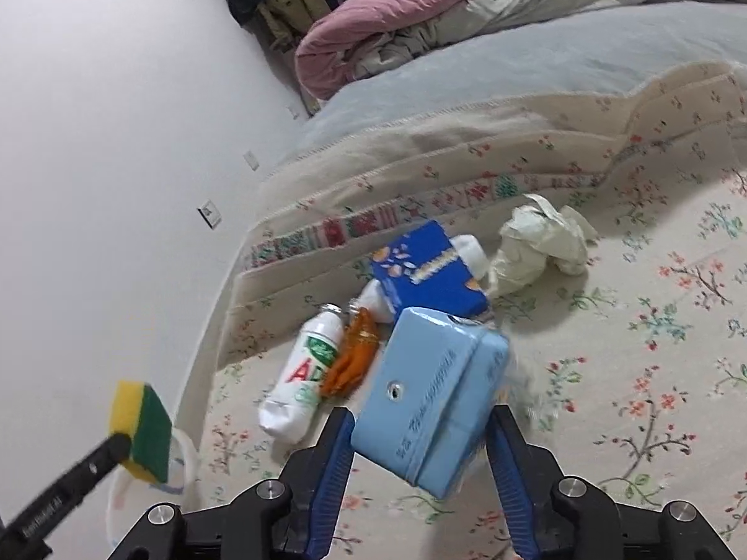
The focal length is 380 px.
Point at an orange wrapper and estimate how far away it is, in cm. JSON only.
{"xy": [350, 358], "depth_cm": 28.4}
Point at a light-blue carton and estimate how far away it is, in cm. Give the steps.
Location: (437, 385)
Edges: (392, 473), (470, 320)
Size in pixels = sqrt((470 - 392)^2 + (473 - 320)^2) = 172 px
Physical size: about 4.8 cm
Depth = focal length * physical size / size in pixels = 380 * 4.8 / 172 = 10.6 cm
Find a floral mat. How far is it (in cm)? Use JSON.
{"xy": [697, 380], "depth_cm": 18.0}
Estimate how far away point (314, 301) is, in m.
0.334
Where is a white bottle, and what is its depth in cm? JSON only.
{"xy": [302, 380], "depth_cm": 26.8}
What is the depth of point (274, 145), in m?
1.734
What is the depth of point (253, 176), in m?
1.471
